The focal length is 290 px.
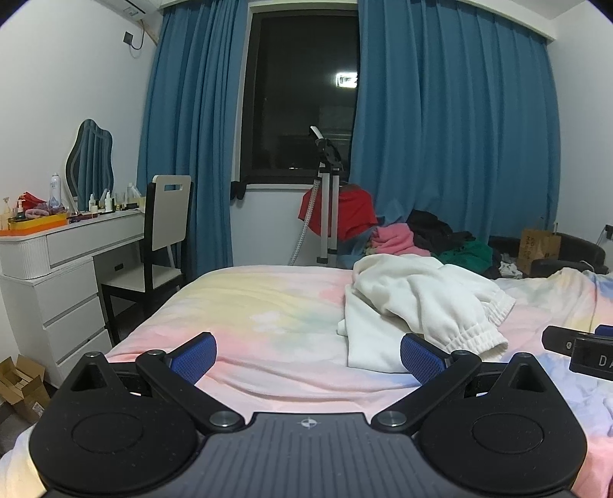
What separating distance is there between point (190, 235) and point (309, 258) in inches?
35.04

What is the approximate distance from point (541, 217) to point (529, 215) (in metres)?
0.125

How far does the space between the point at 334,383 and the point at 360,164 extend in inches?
61.96

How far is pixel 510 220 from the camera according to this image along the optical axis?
5.290 ft

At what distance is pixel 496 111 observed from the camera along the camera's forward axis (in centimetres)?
141.8

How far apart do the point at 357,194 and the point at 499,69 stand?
154.7 cm

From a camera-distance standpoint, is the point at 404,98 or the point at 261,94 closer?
the point at 404,98

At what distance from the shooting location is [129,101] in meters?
1.565

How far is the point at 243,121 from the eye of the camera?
74.16 inches

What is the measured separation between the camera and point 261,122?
1.904m

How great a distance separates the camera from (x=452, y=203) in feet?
5.464

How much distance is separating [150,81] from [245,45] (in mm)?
815

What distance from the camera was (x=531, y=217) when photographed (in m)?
1.572

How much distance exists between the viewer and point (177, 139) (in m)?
1.826

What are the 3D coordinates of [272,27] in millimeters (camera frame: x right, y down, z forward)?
(-273, -1906, 1656)

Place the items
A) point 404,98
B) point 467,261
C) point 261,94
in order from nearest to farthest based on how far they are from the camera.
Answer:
1. point 467,261
2. point 404,98
3. point 261,94

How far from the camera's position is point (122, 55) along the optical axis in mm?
1307

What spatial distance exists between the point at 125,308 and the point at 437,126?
8.388 ft

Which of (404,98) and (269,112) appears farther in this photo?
(269,112)

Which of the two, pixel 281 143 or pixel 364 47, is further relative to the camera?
pixel 281 143

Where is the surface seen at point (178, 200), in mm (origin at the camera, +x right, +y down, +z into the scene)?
(-706, -371, 1433)

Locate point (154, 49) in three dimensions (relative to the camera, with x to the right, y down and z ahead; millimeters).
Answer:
(-1278, -1840, 1620)

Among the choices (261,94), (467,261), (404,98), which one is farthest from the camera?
(261,94)
